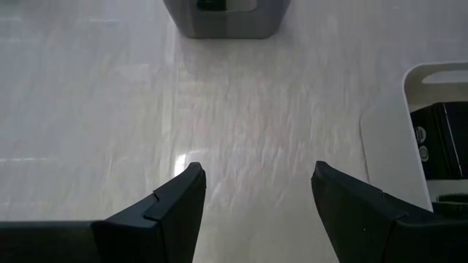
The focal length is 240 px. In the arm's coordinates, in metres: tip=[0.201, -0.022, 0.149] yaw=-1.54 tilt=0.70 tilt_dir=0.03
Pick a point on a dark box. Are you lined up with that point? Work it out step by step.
Dark box: pixel (439, 120)
Spot straight below the gripper: (246, 199)
Error right in the picture ≈ 0.141 m
Error up in the picture ≈ 0.050 m
Picture right, in the arm's axes = (cos(yaw), sin(yaw)) = (cos(-1.54), sin(-1.54)) = (0.031, -1.000)
Picture up, in the arm's axes = (-sin(yaw), cos(yaw)) = (1.000, 0.031)
Move = error right × picture right + error up × picture up = 0.141 × (0.031, -1.000) + 0.050 × (1.000, 0.031) = (0.054, -0.139) m
Goal = tip + move = (0.201, -0.022) + (0.054, -0.139) = (0.255, -0.161) m
Length of the move = √(0.054² + (-0.139)²) = 0.149 m
Lined up (within 0.02 m)? 0.149 ≥ 0.02, so no
